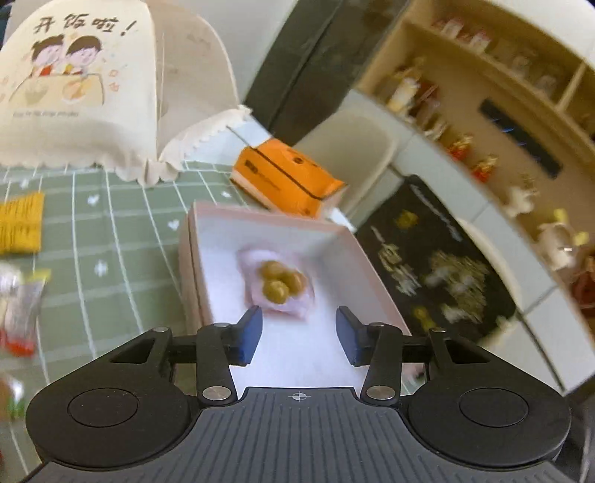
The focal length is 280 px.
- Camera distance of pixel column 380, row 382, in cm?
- The depth is 6.5 cm.
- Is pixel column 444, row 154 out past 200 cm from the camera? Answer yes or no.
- No.
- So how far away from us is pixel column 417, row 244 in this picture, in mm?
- I'd estimate 332 mm.
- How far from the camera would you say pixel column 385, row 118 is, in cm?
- 110.0 cm or so.
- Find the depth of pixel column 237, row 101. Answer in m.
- Estimated at 0.602 m.
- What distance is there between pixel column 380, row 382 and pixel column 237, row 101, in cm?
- It comes to 68.3 cm.
